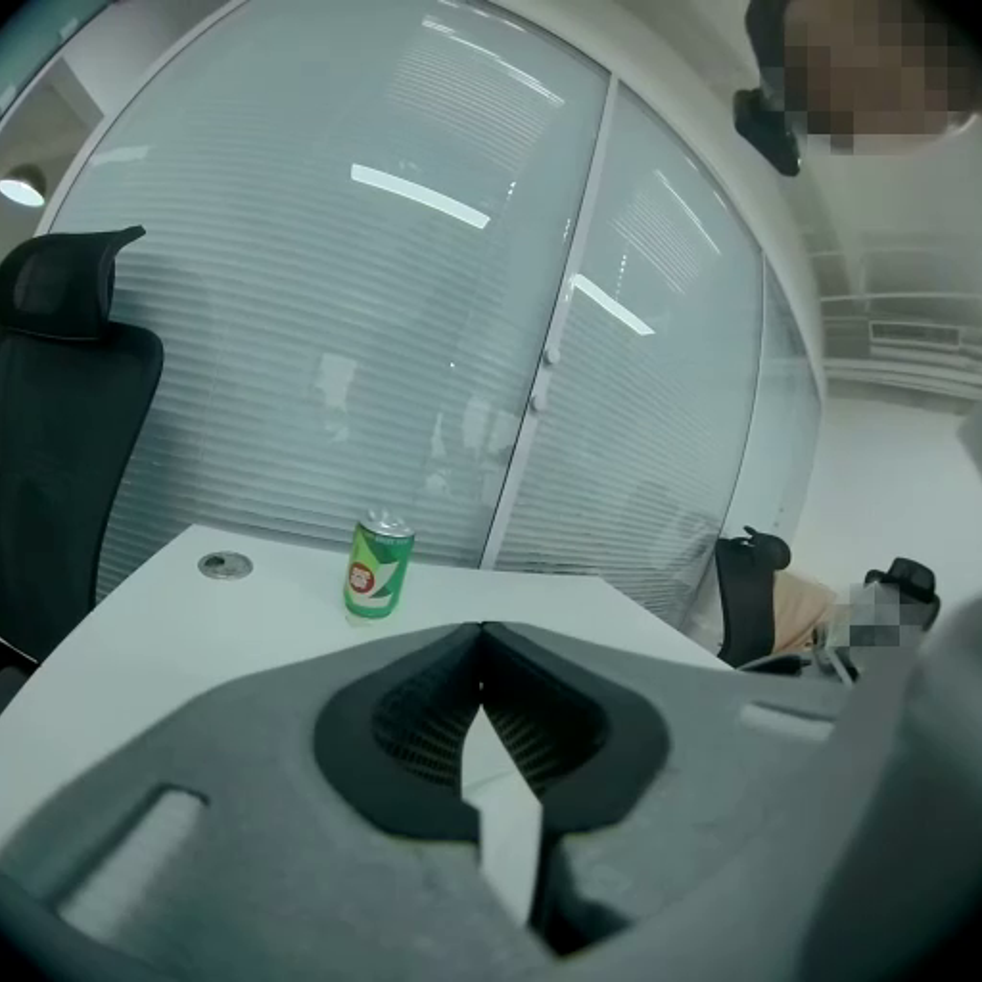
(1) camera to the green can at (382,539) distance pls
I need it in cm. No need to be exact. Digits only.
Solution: 28
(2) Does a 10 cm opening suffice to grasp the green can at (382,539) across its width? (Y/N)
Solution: Y
